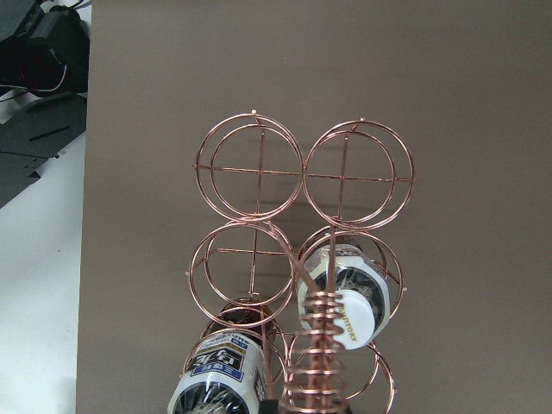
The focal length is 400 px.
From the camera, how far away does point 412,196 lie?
18.49 inches

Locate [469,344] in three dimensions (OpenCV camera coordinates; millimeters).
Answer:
(228, 159, 472)

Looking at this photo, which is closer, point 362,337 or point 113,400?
point 362,337

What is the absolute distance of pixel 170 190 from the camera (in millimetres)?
482

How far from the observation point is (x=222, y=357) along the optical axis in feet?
1.007

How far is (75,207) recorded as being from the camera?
58.9 centimetres

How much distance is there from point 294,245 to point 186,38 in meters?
0.277

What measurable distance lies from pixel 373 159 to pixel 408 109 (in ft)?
0.234

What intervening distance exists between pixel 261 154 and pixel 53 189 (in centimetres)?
33.5

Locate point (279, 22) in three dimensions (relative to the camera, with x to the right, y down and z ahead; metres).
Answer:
(0.004, -0.219, 0.470)

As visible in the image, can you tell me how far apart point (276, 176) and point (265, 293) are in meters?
0.141

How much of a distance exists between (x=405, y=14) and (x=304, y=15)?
118 millimetres

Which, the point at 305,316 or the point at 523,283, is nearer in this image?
the point at 305,316

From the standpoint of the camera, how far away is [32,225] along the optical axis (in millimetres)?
597

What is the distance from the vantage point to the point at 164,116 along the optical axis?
0.479 m

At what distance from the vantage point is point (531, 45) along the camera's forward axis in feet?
1.502

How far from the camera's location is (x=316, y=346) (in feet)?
0.866

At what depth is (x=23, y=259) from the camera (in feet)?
1.966

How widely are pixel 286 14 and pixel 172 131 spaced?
0.193 metres

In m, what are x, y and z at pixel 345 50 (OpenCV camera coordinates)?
(0.080, -0.185, 0.468)

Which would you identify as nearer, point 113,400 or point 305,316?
point 305,316
